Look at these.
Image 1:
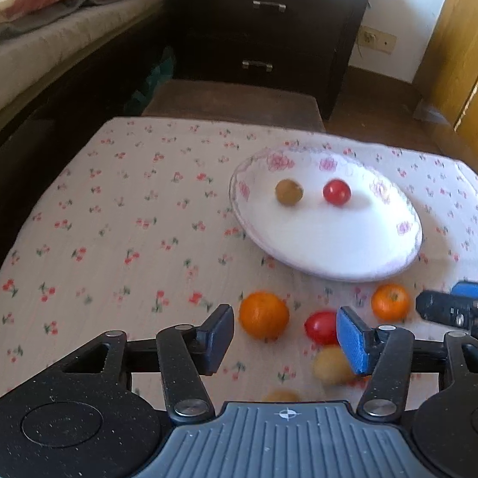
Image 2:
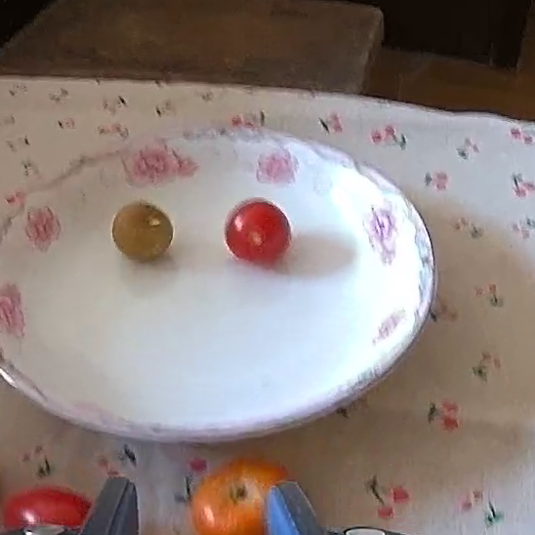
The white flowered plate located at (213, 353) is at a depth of 29 cm.
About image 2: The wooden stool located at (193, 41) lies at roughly 50 cm from the camera.
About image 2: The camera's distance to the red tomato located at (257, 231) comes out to 31 cm.
